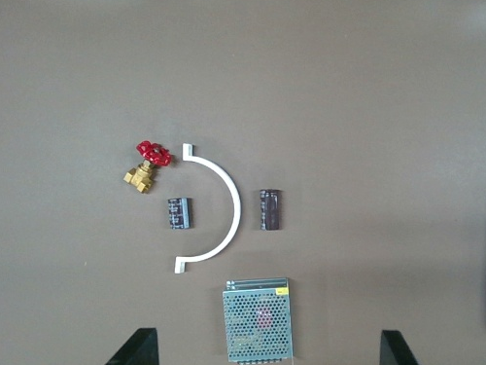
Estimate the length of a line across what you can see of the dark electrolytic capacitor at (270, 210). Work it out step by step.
Real size ≈ 6.1 cm
Opposite edges: (270, 189), (270, 230)
Size in the image = 230 - 189 = 41 px
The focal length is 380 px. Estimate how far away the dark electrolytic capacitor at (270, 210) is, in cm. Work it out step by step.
Distance = focal length * real size / size in the image = 380 * 6.1 / 41 = 56.5 cm
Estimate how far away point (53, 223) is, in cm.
59.3
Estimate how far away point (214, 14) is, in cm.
57.7
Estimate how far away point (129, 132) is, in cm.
58.6
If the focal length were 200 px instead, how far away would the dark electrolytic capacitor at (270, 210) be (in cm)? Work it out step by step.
Distance = focal length * real size / size in the image = 200 * 6.1 / 41 = 29.8 cm
